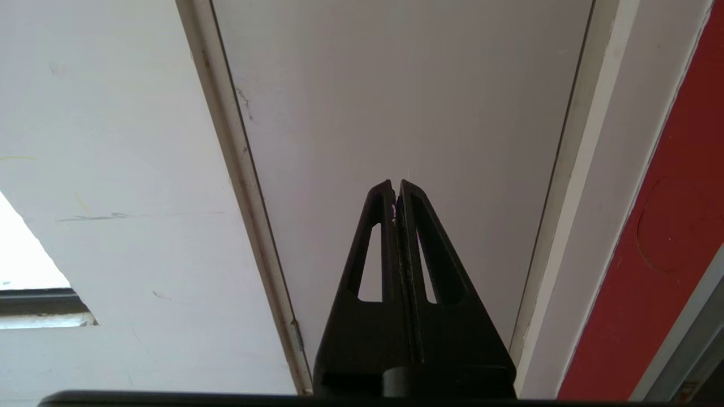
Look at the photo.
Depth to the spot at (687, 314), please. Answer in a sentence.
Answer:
The camera sees the spot at (687, 314) at a depth of 51.8 cm.
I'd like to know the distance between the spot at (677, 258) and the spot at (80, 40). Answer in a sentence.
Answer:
From the spot at (677, 258) to the spot at (80, 40) it is 91.1 cm.
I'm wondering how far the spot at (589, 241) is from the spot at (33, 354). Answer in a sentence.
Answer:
The vector from the spot at (33, 354) to the spot at (589, 241) has a length of 136.1 cm.
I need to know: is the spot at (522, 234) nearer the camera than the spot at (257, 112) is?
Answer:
No.
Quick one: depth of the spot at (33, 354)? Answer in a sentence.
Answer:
The image puts the spot at (33, 354) at a depth of 96.2 cm.
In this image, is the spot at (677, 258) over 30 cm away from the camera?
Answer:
Yes.
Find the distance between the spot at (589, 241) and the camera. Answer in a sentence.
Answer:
Seen from the camera, the spot at (589, 241) lies at a depth of 66.8 cm.
